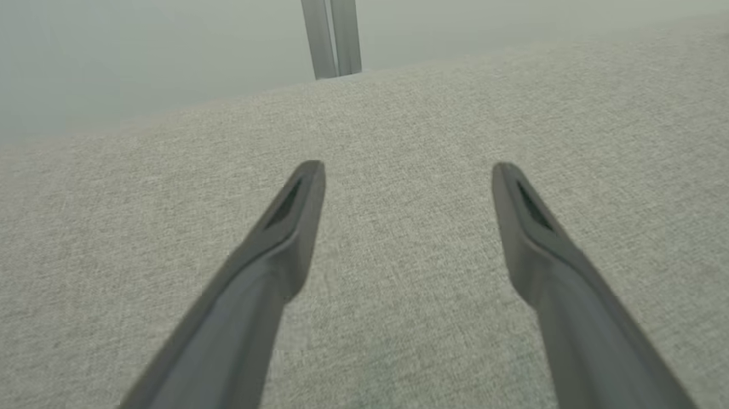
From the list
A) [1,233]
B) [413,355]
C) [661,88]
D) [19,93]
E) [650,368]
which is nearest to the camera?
[650,368]

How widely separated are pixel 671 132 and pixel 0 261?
35.8 cm

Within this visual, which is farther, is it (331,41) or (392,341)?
(331,41)

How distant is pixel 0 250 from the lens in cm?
21.0

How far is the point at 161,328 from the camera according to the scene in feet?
0.55

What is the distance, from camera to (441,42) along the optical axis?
663 mm

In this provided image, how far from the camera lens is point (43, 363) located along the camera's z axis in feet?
0.53

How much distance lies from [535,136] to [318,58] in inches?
18.62

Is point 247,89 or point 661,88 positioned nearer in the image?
point 661,88

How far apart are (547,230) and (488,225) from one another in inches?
3.90

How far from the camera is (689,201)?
0.18 m

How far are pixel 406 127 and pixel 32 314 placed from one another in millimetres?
202

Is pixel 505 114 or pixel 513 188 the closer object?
pixel 513 188

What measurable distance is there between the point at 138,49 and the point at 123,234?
46.4cm

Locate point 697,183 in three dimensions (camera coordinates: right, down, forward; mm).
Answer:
(166, -10, 193)

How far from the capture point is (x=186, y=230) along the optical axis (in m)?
0.20

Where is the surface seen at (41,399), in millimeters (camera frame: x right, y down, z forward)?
(-109, 66, 151)

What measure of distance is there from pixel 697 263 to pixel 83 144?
35.9cm

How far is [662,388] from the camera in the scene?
0.193 feet

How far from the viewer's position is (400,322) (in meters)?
0.16

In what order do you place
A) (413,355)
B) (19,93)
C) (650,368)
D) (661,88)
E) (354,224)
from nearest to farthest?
1. (650,368)
2. (413,355)
3. (354,224)
4. (661,88)
5. (19,93)

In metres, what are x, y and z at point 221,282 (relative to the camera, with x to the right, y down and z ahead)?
(-0.024, 0.013, 0.074)

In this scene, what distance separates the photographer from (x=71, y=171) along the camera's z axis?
0.860 feet
